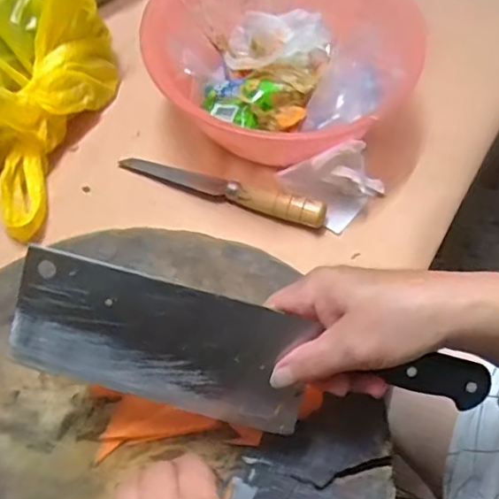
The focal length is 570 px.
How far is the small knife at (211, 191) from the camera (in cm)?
54.0
